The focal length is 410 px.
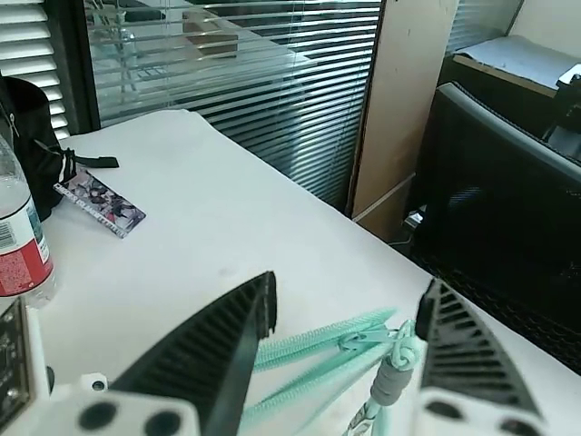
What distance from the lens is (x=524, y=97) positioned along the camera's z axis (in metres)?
1.342

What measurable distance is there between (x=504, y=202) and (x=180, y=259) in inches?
16.08

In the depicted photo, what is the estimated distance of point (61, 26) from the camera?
0.574m

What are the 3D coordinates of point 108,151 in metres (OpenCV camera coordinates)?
(-0.297, -0.104, 0.639)

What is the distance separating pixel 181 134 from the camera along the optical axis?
710mm

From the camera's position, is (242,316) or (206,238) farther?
(206,238)

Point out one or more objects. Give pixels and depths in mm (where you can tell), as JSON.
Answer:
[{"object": "water bottle", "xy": [18, 236]}, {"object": "black bag", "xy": [32, 127], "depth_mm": 444}, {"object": "dark chair", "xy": [508, 209], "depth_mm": 522}, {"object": "printed card", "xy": [101, 203], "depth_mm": 511}, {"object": "zipper", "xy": [352, 341]}]

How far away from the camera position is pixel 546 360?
455mm

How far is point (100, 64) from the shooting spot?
0.668m

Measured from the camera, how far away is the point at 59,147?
18.61 inches

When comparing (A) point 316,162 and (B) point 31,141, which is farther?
(A) point 316,162

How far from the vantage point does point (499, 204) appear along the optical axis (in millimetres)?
530

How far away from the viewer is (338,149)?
130.1 cm

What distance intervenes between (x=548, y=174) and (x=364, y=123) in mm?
740

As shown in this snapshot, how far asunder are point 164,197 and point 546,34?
5.713ft

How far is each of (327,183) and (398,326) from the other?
92.4cm

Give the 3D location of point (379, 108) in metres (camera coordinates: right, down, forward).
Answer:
(0.223, -0.308, 1.149)

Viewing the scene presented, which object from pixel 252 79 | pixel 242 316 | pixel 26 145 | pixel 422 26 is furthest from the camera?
pixel 422 26
